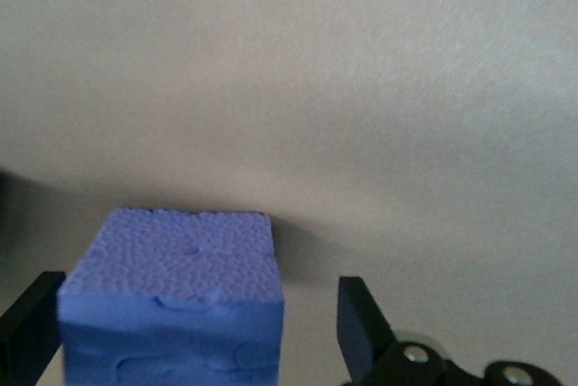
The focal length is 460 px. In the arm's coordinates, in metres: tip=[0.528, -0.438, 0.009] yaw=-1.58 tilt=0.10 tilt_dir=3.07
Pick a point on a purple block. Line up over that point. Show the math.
Purple block: at (171, 312)
Where the gripper would land: (203, 300)
Gap right in the image ≈ -0.004 m
Gap up in the image ≈ 0.025 m (measured in the arm's xy plane; from this camera angle, the point appears below the landing spot)
Image right, in the arm's axes = (cos(yaw), sin(yaw)) = (cos(-1.58), sin(-1.58)) = (-0.009, -1.000)
Image up, in the arm's axes = (-sin(yaw), cos(yaw)) = (1.000, -0.009)
Move = gap right · image right + gap up · image up = -0.004 · (-0.009, -1.000) + 0.025 · (1.000, -0.009) = (0.025, 0.004) m
New position = tip + move = (0.528, -0.438) + (0.025, 0.004) = (0.553, -0.434) m
Distance to move = √(0.025² + 0.004²) = 0.025 m
Already lined up (within 0.02 m)? 0.025 ≥ 0.02, so no
